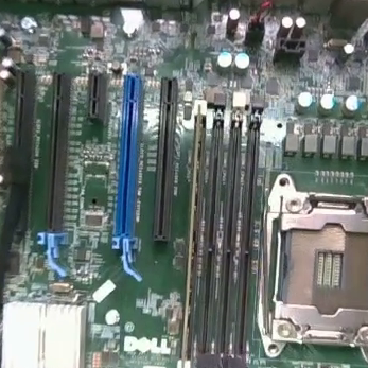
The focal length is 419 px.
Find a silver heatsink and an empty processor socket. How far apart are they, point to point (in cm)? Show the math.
Silver heatsink: pixel (46, 340), depth ≈ 23.2 cm
Empty processor socket: pixel (326, 264), depth ≈ 23.6 cm
Gap in the image plane ≈ 16.3 cm
Depth gap = 23.6 − 23.2 = 0.4 cm
Total distance = √(gap in the image plane² + depth gap²) = √(16.3² + 0.4²) = 16.3 cm
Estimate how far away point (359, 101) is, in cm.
23.1
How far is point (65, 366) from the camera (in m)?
0.232
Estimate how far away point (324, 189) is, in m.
0.237
